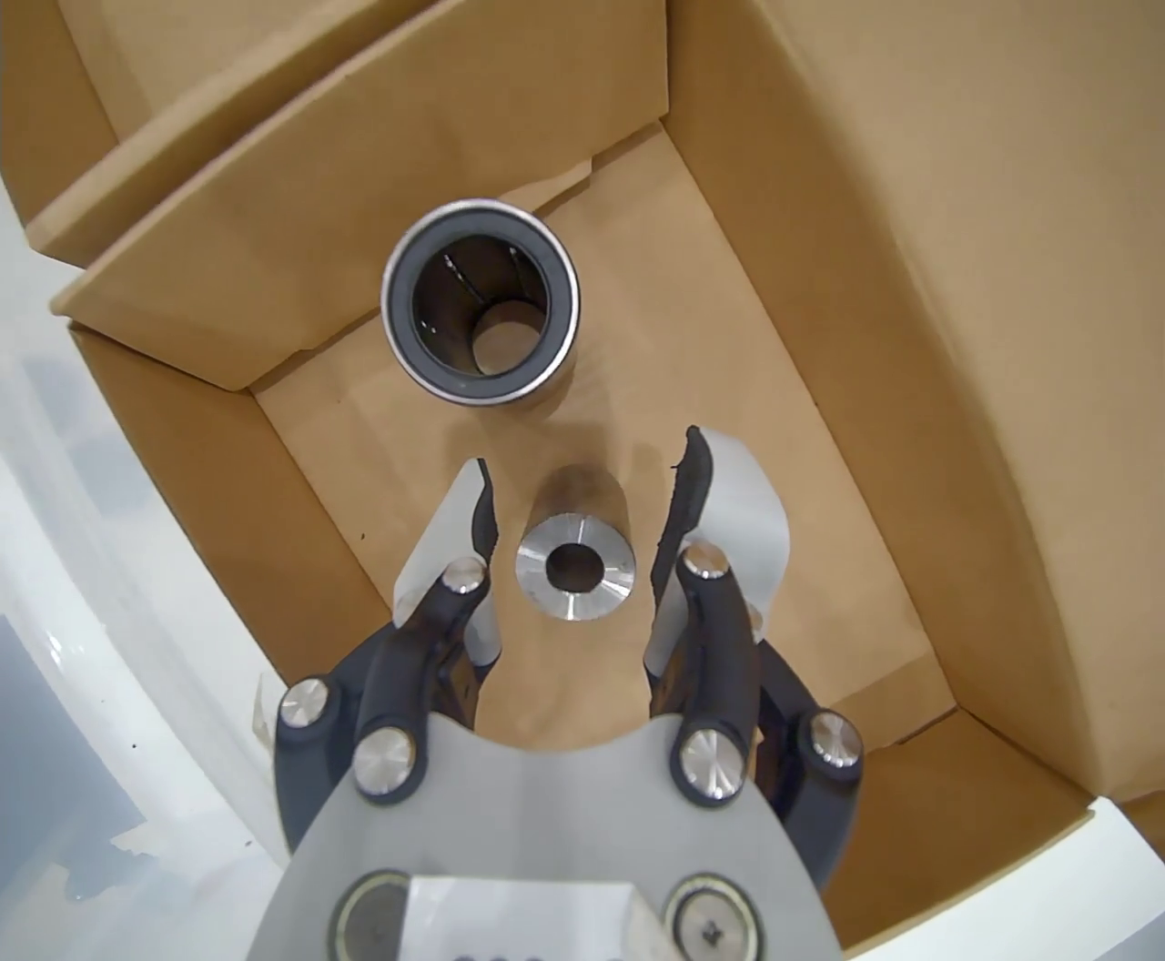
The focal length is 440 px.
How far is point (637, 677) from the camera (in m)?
0.192
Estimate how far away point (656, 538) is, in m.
0.184
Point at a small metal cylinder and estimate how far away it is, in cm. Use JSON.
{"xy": [479, 291], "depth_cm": 15.1}
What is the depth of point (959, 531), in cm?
13.6
